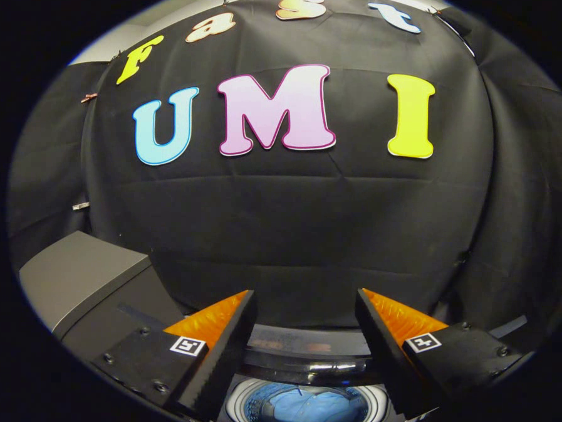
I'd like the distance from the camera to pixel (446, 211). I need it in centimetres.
52.2 centimetres
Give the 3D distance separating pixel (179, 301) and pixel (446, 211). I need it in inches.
53.6 inches
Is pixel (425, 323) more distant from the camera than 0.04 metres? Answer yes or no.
yes
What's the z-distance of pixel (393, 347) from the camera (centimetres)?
5.9 centimetres
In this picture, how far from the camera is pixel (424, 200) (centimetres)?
53.3 centimetres
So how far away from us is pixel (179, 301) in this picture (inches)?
36.6 inches
